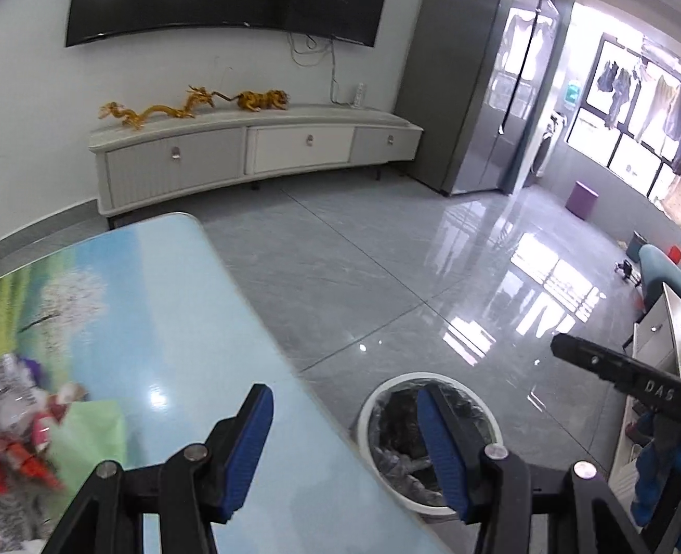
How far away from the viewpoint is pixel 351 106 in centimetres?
176.3

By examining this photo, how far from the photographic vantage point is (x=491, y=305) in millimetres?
1172

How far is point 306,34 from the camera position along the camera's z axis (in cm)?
125.6

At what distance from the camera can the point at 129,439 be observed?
175 millimetres

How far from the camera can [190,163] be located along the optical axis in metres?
1.107

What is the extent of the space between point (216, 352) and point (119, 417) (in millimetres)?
103

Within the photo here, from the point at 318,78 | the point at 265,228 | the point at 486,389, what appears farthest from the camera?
the point at 318,78

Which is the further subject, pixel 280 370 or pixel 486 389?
pixel 486 389

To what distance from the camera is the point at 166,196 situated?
111.9 centimetres

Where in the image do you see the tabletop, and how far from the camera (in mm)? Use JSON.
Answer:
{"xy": [184, 320], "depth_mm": 272}

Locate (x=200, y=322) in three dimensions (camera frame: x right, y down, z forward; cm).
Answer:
(-13.0, 4.0, 27.5)

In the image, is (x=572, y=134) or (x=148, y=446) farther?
(x=572, y=134)

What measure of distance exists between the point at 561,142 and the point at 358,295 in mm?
3667

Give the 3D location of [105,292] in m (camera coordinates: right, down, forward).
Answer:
(-0.253, 0.010, 0.276)

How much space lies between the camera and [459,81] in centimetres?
157.9

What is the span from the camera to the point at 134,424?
0.185 metres

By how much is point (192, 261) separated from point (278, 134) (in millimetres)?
1157

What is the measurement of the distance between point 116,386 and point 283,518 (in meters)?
0.169
